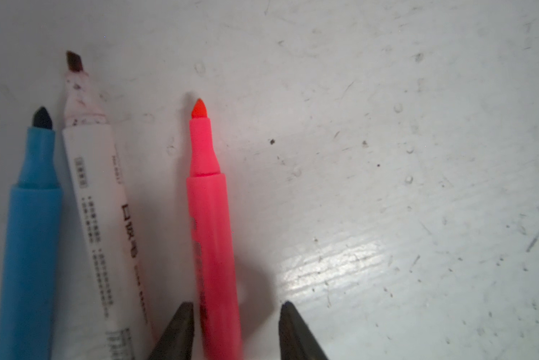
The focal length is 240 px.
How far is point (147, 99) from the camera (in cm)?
9.4
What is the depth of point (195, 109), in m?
0.089
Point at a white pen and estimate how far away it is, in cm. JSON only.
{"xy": [89, 140], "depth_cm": 8.1}
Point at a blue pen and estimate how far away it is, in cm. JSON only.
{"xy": [22, 351], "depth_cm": 8.6}
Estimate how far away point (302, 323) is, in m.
0.081
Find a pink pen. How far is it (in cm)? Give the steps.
Pixel: (206, 182)
Edge pixels: (194, 250), (232, 246)
Apparent size = sqrt((232 - 194)^2 + (250 - 246)^2) = 38 px
Actual size: about 1.4 cm
Depth = focal length * actual size / apparent size = 240 * 1.4 / 38 = 8.8 cm
